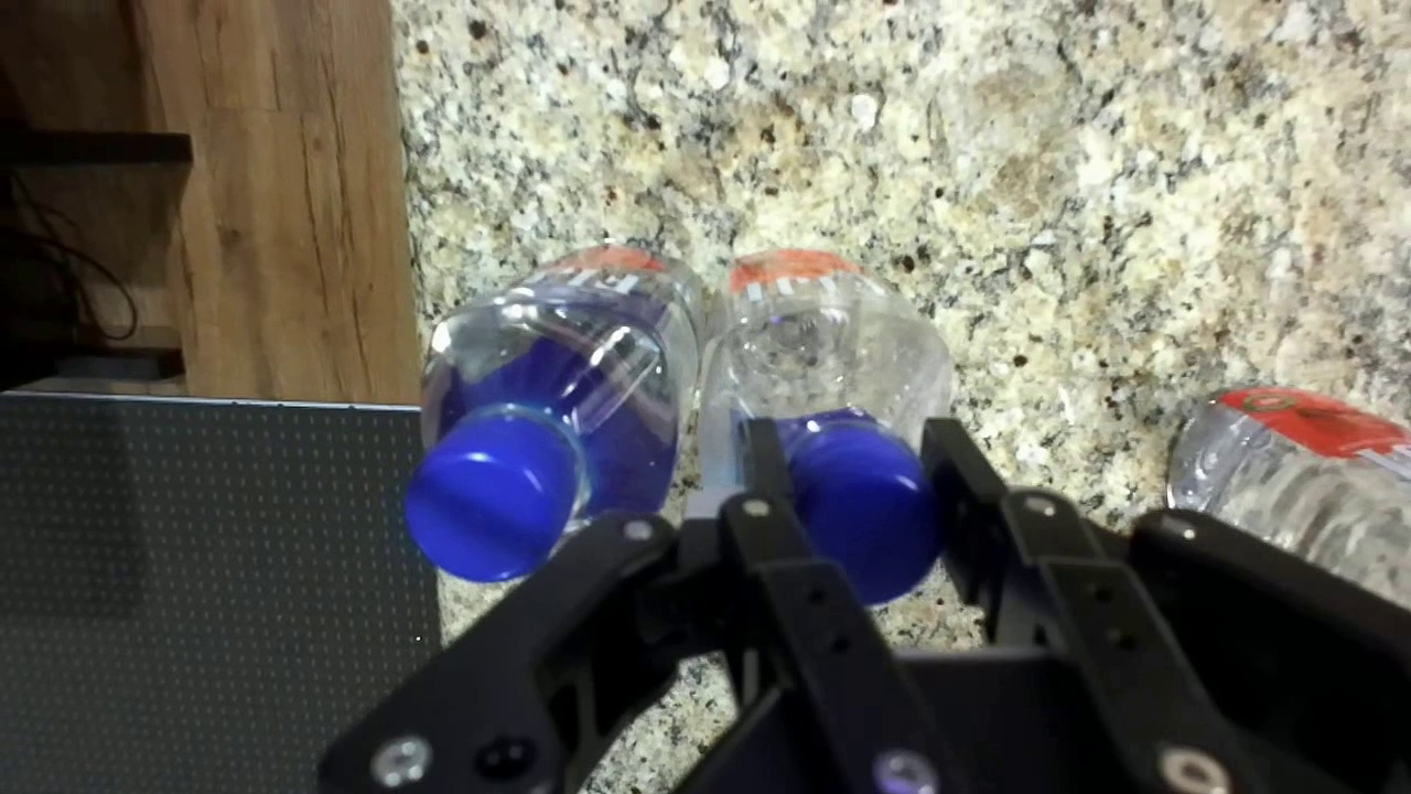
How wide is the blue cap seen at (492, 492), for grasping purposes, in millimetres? 31 mm
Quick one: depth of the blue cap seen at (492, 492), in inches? 5.9 in
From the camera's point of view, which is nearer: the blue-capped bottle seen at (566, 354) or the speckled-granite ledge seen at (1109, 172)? The blue-capped bottle
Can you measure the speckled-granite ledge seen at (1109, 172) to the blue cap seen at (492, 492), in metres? 0.259 m
